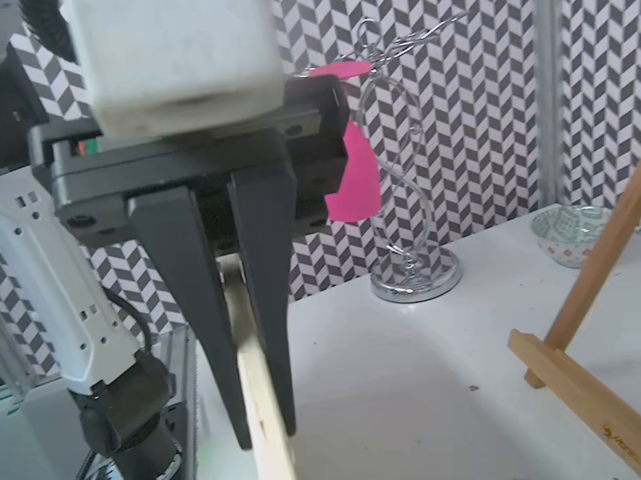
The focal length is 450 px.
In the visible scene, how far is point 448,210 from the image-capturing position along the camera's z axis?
844mm

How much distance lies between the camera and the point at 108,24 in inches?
2.40

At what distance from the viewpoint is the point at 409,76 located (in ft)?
2.439

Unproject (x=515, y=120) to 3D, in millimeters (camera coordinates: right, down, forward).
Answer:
(339, -196, 828)

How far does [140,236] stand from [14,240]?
308mm

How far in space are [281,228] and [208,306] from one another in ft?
0.109

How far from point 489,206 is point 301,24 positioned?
463 mm

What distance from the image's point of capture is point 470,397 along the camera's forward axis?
494mm

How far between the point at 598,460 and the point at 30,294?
521mm

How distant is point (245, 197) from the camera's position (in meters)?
0.139

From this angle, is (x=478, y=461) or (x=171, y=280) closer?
(x=171, y=280)

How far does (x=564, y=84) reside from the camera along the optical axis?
782 mm

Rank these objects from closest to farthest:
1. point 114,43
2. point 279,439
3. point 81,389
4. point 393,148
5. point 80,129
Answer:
point 114,43
point 279,439
point 80,129
point 81,389
point 393,148

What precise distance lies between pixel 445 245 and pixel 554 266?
16.8 cm

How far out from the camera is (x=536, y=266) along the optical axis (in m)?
0.700

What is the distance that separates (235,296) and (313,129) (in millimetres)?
62

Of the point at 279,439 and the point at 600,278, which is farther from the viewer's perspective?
the point at 600,278

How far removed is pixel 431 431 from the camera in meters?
0.462

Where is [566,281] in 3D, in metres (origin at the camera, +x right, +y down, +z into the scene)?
(0.336, 0.055, 0.650)

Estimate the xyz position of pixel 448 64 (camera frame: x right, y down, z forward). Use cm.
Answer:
(20.5, -26.7, 75.8)

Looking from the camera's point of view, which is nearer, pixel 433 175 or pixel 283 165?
pixel 283 165

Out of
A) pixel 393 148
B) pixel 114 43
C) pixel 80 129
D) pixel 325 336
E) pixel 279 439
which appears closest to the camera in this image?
pixel 114 43

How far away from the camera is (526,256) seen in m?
0.724
